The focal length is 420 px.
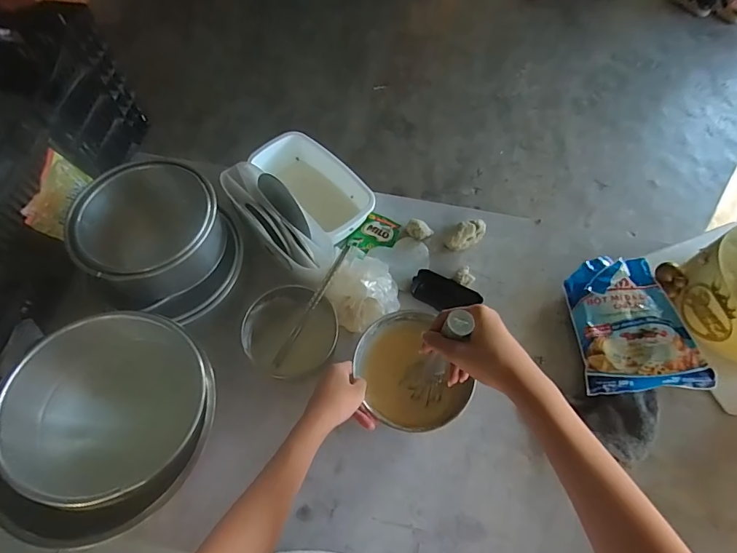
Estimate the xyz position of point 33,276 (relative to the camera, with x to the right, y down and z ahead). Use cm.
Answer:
(-48.1, -0.1, 60.2)

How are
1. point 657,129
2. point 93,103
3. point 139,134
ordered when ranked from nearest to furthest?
point 93,103 < point 139,134 < point 657,129

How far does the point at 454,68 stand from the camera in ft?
5.92

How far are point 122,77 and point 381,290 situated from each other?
597 millimetres

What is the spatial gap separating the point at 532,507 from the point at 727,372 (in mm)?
366

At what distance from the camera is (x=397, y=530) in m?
0.53

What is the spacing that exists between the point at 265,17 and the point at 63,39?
1910 mm

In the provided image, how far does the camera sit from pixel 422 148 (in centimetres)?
168.5

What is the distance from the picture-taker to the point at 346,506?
54.1cm

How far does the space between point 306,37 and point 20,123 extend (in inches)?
73.07

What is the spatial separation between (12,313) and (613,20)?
2.48m

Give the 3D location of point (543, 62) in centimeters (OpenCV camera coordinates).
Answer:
(74.2, -90.6, 177.5)

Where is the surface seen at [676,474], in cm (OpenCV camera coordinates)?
(43.2, 27.9, 58.8)

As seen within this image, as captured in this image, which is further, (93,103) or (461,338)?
(93,103)

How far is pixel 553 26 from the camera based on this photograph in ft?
6.70

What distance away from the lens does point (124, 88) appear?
74.0 cm

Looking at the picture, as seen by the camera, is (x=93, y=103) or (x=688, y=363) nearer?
(x=688, y=363)

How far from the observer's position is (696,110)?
5.973 feet

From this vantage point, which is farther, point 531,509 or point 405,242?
point 405,242

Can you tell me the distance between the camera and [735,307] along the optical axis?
0.58 m

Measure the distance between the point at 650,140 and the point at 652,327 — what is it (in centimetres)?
160.0

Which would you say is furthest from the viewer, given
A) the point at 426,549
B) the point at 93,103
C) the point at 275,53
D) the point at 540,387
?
the point at 275,53

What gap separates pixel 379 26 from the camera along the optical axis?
200.5 cm
